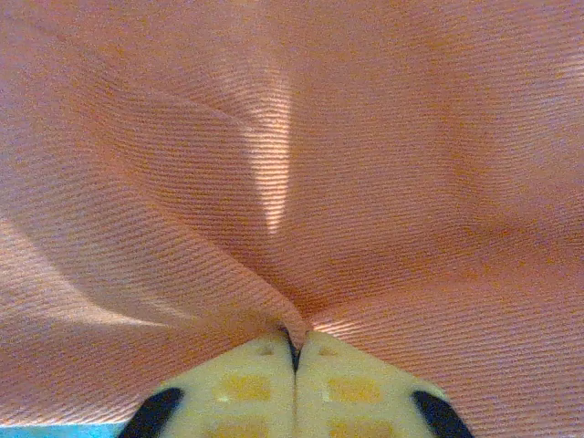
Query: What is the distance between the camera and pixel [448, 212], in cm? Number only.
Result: 11.4
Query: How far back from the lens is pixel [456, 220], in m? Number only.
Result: 0.115
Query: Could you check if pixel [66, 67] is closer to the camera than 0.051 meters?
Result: No
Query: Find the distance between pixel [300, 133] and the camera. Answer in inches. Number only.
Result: 4.4
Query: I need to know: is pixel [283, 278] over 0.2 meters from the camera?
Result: No
